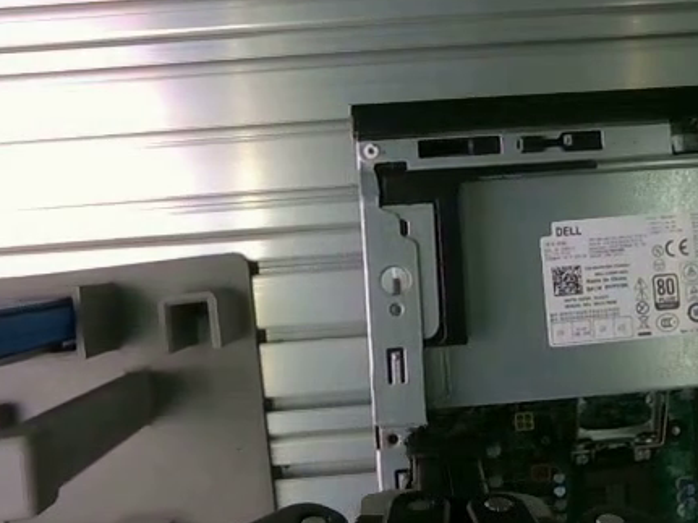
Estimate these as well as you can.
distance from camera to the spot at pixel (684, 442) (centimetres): 34.8
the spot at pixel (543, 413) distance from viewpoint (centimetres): 35.1
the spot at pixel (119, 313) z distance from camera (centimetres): 37.6
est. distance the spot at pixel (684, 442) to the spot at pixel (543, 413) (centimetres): 8.2
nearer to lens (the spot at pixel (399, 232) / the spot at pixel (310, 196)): spot at pixel (399, 232)
